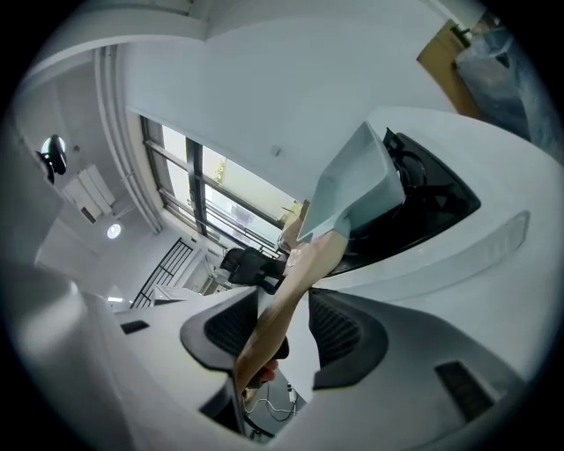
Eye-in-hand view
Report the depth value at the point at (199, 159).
79.5 inches.
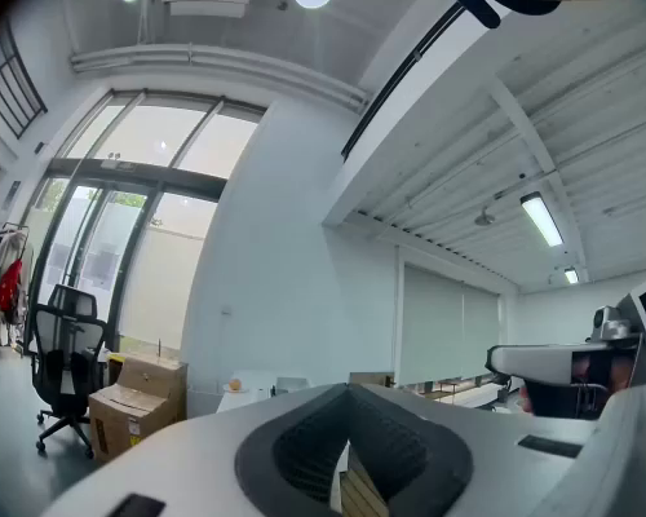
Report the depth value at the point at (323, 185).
101.0 inches.
